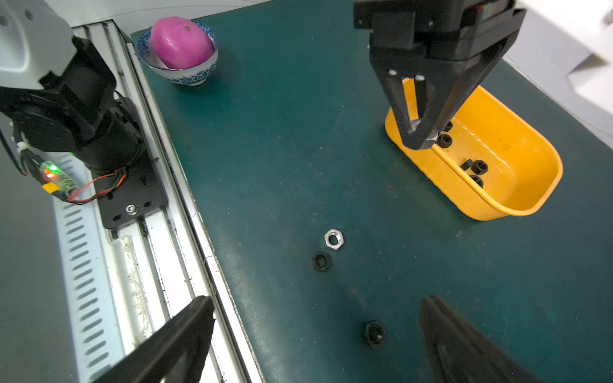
TCP to the loose silver nut near 333,238 along tool axis = 6.9 inches
the loose silver nut near 333,238 side relative to gripper (left/right) = right
